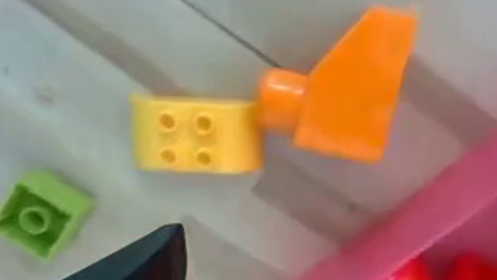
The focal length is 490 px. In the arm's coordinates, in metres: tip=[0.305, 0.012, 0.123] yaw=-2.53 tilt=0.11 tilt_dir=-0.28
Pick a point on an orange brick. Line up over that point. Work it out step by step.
Orange brick: at (345, 89)
Spot straight below the gripper: (353, 146)
Error right in the image ≈ -0.004 m
Error up in the image ≈ 0.024 m
Image right, in the arm's axes = (cos(yaw), sin(yaw)) = (cos(-2.53), sin(-2.53)) = (-0.819, -0.574)
Image up, in the arm's axes = (-sin(yaw), cos(yaw)) = (0.574, -0.819)
Move = error right × image right + error up × image up = -0.004 × (-0.819, -0.574) + 0.024 × (0.574, -0.819) = (0.017, -0.017) m
Goal = tip + move = (0.305, 0.012) + (0.017, -0.017) = (0.322, -0.005) m
Distance to move = √(0.017² + (-0.017)²) = 0.024 m
Lined up before moving (within 0.02 m)? 0.024 ≥ 0.02, so no
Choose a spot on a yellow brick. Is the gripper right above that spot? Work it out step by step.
Yellow brick: at (195, 137)
Spot straight below the gripper: (353, 146)
Error right in the image ≈ -0.070 m
Error up in the image ≈ 0.001 m
Image right, in the arm's axes = (cos(yaw), sin(yaw)) = (cos(-2.53), sin(-2.53)) = (-0.819, -0.574)
Image up, in the arm's axes = (-sin(yaw), cos(yaw)) = (0.574, -0.819)
Move = error right × image right + error up × image up = -0.070 × (-0.819, -0.574) + 0.001 × (0.574, -0.819) = (0.058, 0.039) m
Goal = tip + move = (0.305, 0.012) + (0.058, 0.039) = (0.363, 0.051) m
Distance to move = √(0.058² + 0.039²) = 0.070 m
Lined up (within 0.02 m)? 0.070 ≥ 0.02, so no
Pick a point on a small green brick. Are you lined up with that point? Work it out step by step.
Small green brick: at (44, 213)
Spot straight below the gripper: (353, 146)
Error right in the image ≈ -0.145 m
Error up in the image ≈ -0.036 m
Image right, in the arm's axes = (cos(yaw), sin(yaw)) = (cos(-2.53), sin(-2.53)) = (-0.819, -0.574)
Image up, in the arm's axes = (-sin(yaw), cos(yaw)) = (0.574, -0.819)
Move = error right × image right + error up × image up = -0.145 × (-0.819, -0.574) + (-0.036) × (0.574, -0.819) = (0.098, 0.113) m
Goal = tip + move = (0.305, 0.012) + (0.098, 0.113) = (0.403, 0.125) m
Distance to move = √(0.098² + 0.113²) = 0.150 m
Lined up (within 0.02 m)? 0.150 ≥ 0.02, so no
